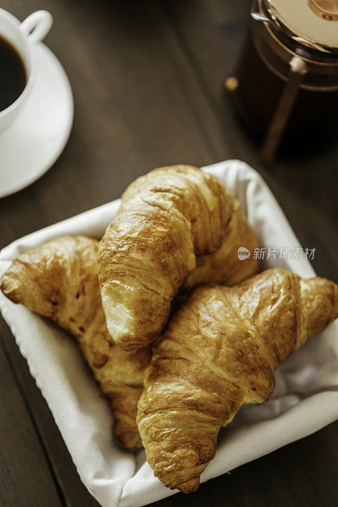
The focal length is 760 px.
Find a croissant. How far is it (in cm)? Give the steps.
Pixel: (168, 249)
Endpoints: (108, 329), (219, 183)
Apparent size = √((219 − 108)² + (329 − 183)²) = 183 px
Real size ≈ 12.6 cm
Distance = focal length × real size / apparent size = 760 × 12.6 / 183 = 52.3 cm
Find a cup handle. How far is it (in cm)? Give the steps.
Pixel: (37, 26)
Endpoints: (26, 37), (49, 12)
Apparent size = √((49 − 26)² + (37 − 12)²) = 34 px
Real size ≈ 2.6 cm
Distance = focal length × real size / apparent size = 760 × 2.6 / 34 = 58.1 cm
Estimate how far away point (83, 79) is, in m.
0.681
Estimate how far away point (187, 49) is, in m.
0.702
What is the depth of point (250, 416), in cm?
57.7
